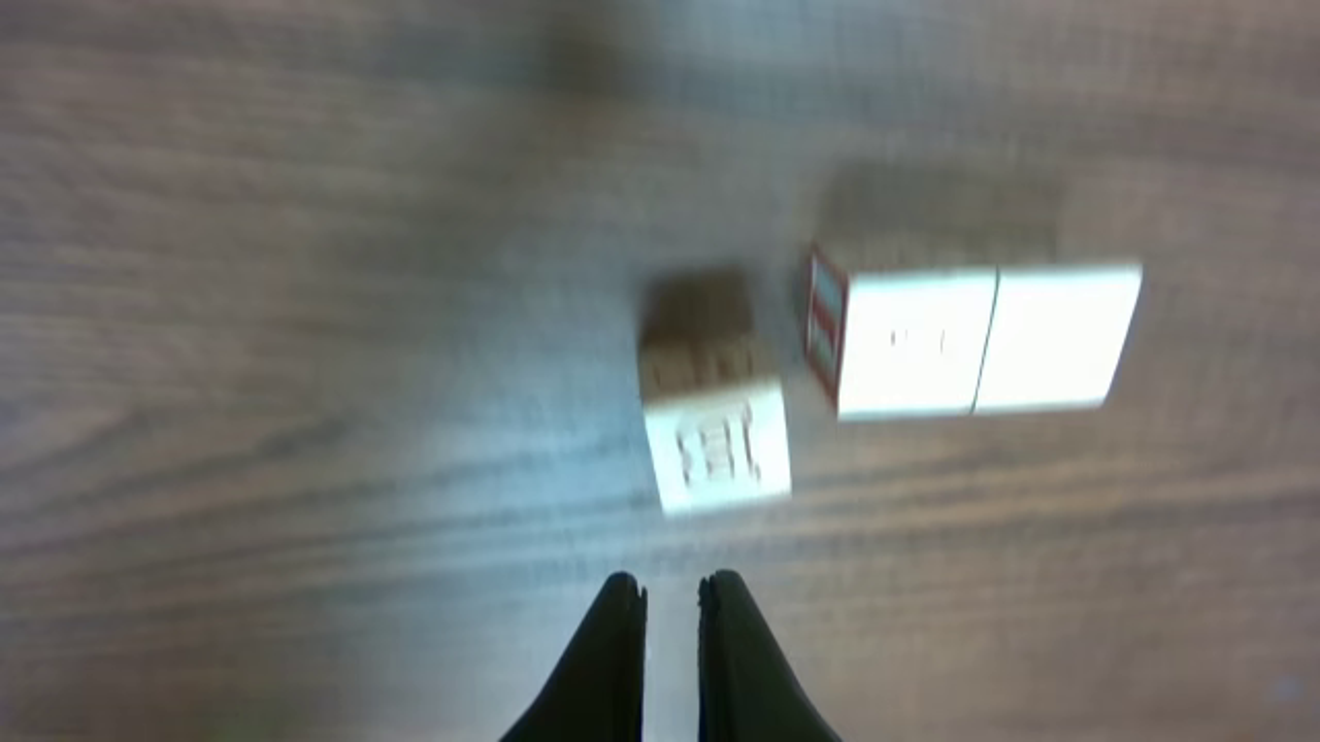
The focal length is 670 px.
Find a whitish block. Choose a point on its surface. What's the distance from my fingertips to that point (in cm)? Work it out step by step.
Where the fingertips would meet: pixel (656, 609), depth ≈ 9.5 cm
Whitish block: pixel (712, 392), depth ≈ 14.5 cm
Ahead = object depth - fingertip depth = 14.5 - 9.5 = 5.0 cm
Right of the fingertips ≈ 1.2 cm
Down from the fingertips ≈ -2.9 cm
Distance = √(ahead² + right² + down²) = √(5.0² + 1.2² + (-2.9)²) = 5.9 cm
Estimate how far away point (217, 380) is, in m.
0.164
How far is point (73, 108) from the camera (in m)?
0.136
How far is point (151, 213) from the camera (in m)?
0.146
